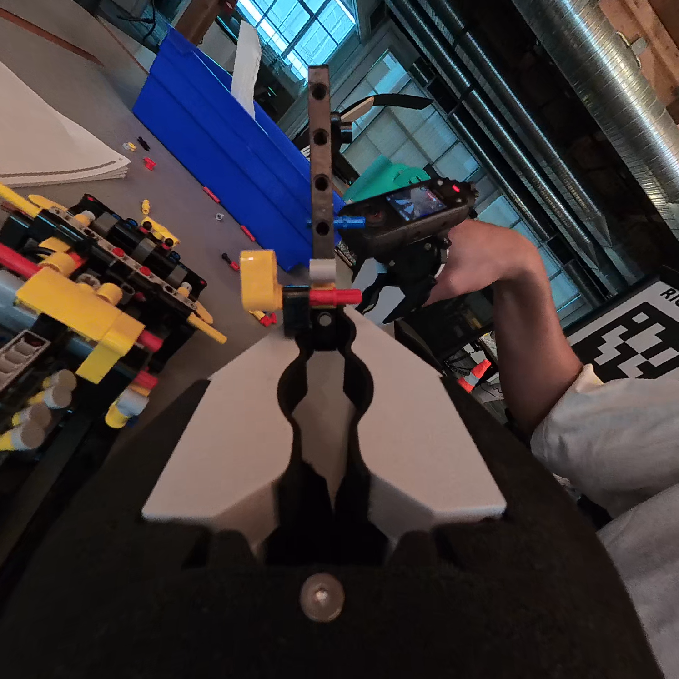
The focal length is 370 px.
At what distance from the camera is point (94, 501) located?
64 millimetres

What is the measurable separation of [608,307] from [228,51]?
5.239 metres

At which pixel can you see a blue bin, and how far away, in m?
[224,151], 0.434 m

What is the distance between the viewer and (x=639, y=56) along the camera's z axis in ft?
10.797

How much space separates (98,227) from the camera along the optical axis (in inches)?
8.15

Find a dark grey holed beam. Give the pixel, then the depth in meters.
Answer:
(320, 160), 0.129 meters

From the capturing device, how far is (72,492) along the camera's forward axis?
4.36 inches

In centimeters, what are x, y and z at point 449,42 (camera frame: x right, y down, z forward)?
(145.8, -395.8, 495.8)

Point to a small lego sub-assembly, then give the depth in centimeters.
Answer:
(309, 297), 11.0 centimeters

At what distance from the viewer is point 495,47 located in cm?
463.4

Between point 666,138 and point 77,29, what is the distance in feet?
13.091

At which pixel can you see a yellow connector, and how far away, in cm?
(260, 285), 9.6 cm

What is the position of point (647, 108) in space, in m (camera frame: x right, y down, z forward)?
(2.368, -1.777, 2.898)

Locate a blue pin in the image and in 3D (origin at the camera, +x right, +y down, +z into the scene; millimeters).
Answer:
[347, 222], at (3, -44, 140)

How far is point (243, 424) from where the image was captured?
8.1 cm

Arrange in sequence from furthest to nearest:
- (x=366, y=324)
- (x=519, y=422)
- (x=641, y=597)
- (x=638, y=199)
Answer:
(x=638, y=199) → (x=519, y=422) → (x=641, y=597) → (x=366, y=324)

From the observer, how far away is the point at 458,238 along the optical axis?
1.173ft

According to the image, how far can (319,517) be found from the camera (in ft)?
0.741

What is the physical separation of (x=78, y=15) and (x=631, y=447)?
89.0 centimetres

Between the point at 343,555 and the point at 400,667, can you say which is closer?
the point at 400,667

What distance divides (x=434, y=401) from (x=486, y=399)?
4.643 meters

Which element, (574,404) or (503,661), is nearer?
(503,661)
